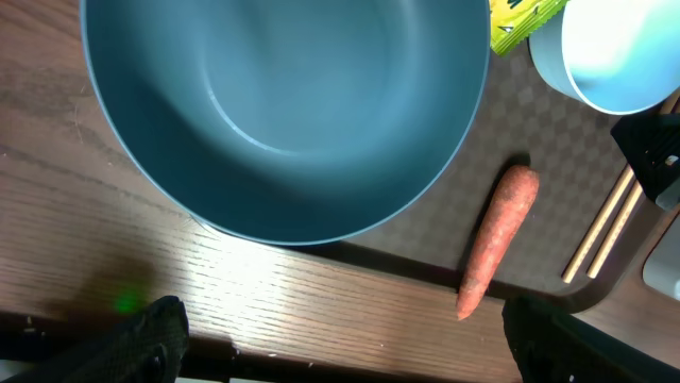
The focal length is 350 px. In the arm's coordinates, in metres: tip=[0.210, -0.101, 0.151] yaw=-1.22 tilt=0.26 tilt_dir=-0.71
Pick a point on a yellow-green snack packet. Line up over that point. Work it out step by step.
Yellow-green snack packet: at (517, 15)
Where the gripper would land: (292, 172)
Error right in the image: about 0.134 m
Error up in the image: about 0.097 m
Image right, in the arm's axes = (cos(yaw), sin(yaw)) = (cos(-1.22), sin(-1.22)) = (0.344, -0.939)
Image up, in the arm's axes = (-sin(yaw), cos(yaw)) = (0.939, 0.344)
Move = error right * image right + error up * image up = 0.134 * (0.344, -0.939) + 0.097 * (0.939, 0.344) = (0.137, -0.092) m
Target = tip + move = (0.210, -0.101) + (0.137, -0.092) = (0.347, -0.193) m
Length of the move = sqrt(0.137^2 + (-0.092)^2) = 0.165 m
Lined up already (within 0.02 m)? 0.165 >= 0.02, so no
